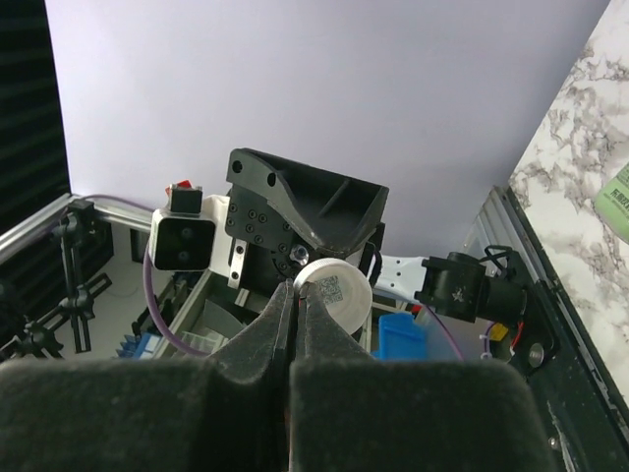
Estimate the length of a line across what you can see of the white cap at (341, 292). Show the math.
True size ≈ 2.8 cm
Edge pixels: (308, 265), (367, 313)
Size in the image = √((367 − 308)² + (313 − 265)²) = 76 px
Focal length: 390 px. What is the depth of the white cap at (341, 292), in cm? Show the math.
Distance = focal length × true size ÷ size in the image = 390 × 2.8 ÷ 76 = 14.4 cm
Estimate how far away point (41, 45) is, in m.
2.75
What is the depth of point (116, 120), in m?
0.80
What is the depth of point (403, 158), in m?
0.76
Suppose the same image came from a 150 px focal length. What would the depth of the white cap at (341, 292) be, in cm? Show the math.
Distance = focal length × true size ÷ size in the image = 150 × 2.8 ÷ 76 = 5.5 cm
